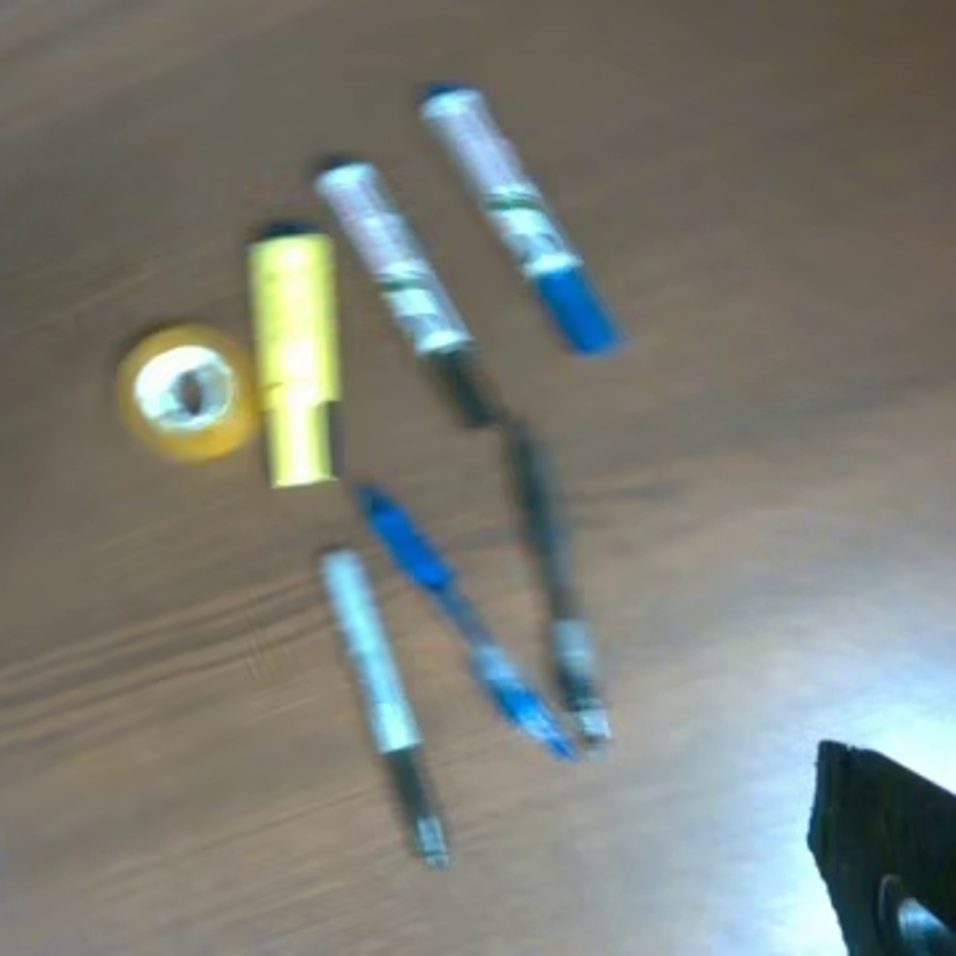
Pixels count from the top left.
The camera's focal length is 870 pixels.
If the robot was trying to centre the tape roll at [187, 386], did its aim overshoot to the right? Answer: yes
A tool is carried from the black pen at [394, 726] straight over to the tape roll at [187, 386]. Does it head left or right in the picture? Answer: left
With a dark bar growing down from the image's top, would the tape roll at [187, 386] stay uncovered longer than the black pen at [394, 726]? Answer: no
